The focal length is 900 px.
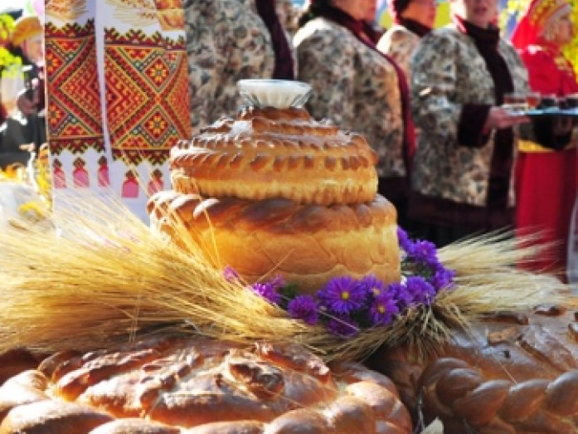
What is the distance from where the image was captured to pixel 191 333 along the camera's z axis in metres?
1.23

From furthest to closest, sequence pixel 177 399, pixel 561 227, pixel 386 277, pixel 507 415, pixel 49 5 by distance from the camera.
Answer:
pixel 561 227 → pixel 49 5 → pixel 386 277 → pixel 507 415 → pixel 177 399

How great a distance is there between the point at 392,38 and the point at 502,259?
3686 millimetres

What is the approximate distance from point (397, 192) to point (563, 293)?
8.45 ft

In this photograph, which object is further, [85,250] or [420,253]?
[420,253]

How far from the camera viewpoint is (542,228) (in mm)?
5346

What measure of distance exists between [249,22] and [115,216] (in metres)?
1.86

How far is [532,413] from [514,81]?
3320 mm

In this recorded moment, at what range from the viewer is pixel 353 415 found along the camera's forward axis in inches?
38.1

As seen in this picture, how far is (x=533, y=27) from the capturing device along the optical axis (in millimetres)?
5781

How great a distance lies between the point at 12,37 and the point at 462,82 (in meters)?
3.05

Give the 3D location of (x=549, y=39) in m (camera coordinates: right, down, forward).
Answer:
(1.69, -1.15, 5.77)

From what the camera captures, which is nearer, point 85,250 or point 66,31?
point 85,250

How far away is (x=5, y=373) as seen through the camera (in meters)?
1.31

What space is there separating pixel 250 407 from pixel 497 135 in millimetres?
3342

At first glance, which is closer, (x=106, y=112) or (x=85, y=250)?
(x=85, y=250)

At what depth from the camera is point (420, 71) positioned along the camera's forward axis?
4042mm

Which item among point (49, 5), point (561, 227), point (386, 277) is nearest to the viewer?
point (386, 277)

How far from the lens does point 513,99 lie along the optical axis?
3.93 m

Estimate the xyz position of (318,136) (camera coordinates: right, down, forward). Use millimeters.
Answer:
(45, -120, 1354)

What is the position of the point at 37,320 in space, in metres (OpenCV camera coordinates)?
(-0.34, 0.14, 1.26)

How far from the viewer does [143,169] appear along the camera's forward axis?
2.22 meters

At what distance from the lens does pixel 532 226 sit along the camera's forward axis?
4826 mm
